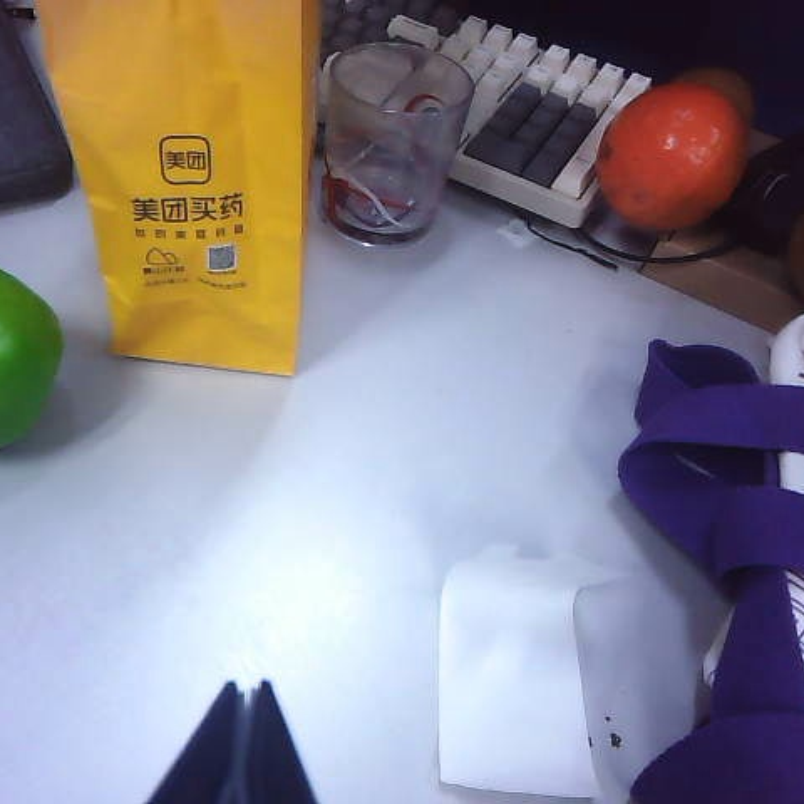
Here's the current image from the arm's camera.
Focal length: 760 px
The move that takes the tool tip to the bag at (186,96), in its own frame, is four centimetres left, three centimetres up and twenty-three centimetres forward.
